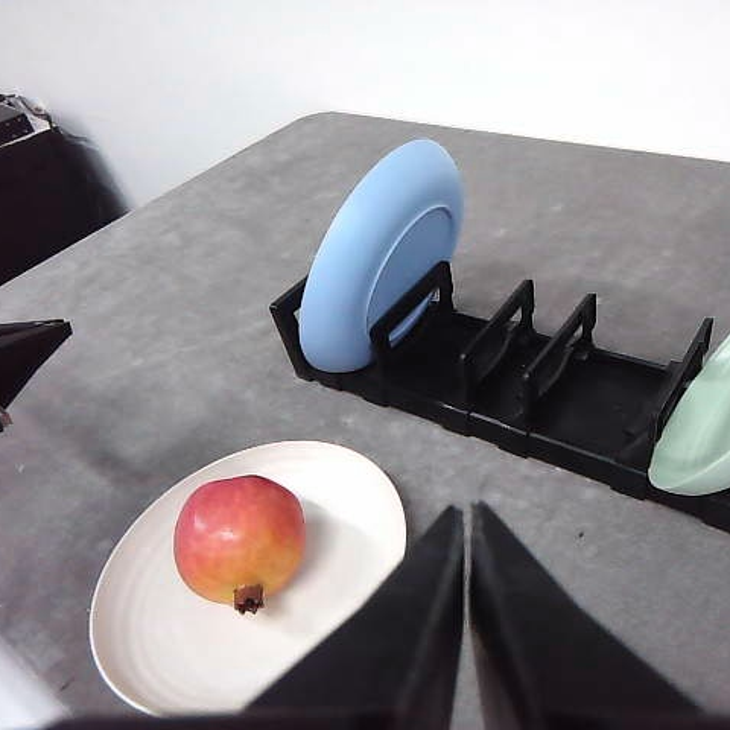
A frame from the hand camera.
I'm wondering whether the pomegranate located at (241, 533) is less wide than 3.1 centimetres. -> Nope
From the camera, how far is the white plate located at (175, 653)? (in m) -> 0.418 metres
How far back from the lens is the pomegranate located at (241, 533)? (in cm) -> 41.2 centimetres
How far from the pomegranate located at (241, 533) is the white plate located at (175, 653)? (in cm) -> 8.5 centimetres
